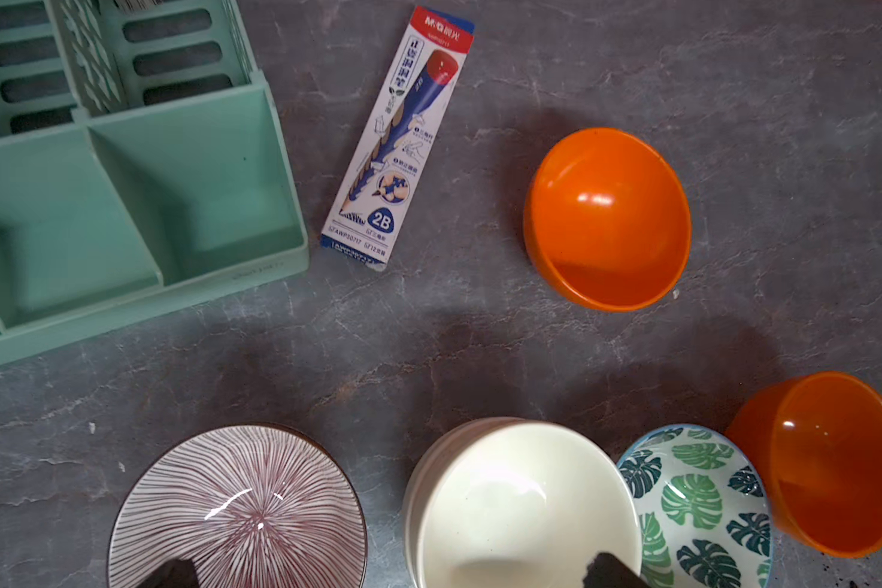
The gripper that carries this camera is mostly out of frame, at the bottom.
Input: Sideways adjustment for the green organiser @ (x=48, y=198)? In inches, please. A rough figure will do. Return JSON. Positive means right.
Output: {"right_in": -7}
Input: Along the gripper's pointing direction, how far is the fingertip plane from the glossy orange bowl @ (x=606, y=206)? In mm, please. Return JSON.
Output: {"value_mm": 241}
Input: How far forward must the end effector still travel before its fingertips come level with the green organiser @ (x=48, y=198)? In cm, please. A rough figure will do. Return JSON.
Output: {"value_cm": 16}
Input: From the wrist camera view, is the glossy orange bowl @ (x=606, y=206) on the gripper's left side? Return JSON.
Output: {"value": false}
